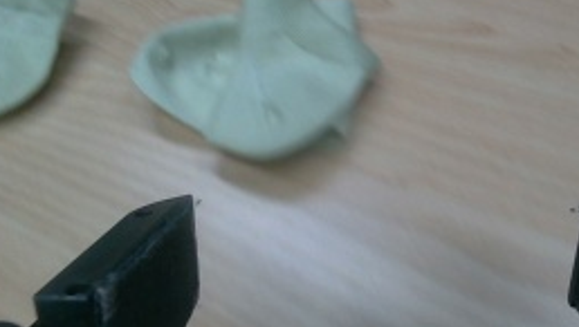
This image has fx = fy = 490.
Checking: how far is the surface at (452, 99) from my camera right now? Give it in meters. Roughly 0.194 m
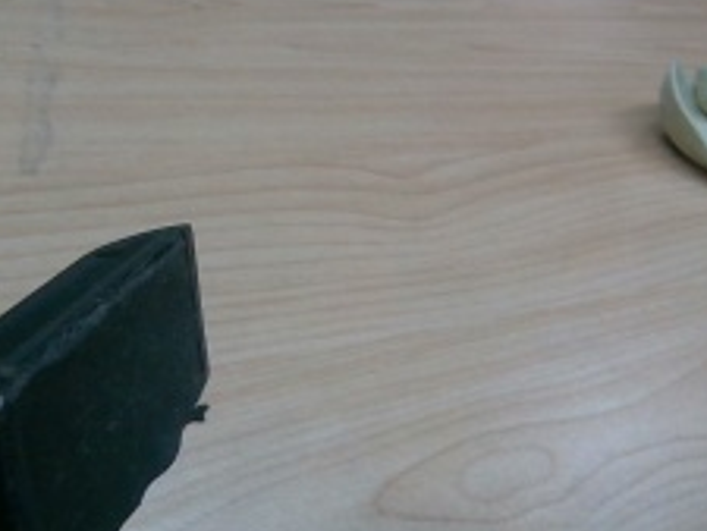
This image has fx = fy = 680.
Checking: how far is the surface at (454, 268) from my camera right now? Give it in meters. Roughly 0.212 m
